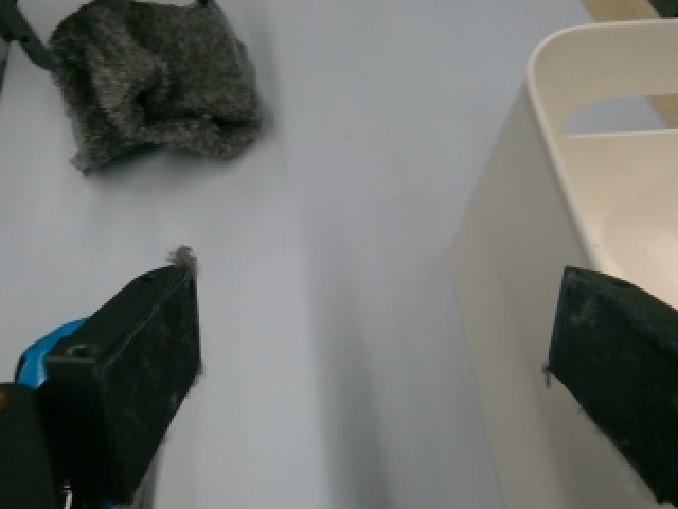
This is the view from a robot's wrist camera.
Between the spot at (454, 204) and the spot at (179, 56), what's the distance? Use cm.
21.8
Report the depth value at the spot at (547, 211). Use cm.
16.3
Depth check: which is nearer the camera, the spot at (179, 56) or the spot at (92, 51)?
spot at (92, 51)
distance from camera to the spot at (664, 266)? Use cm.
30.0
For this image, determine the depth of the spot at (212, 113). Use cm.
29.6
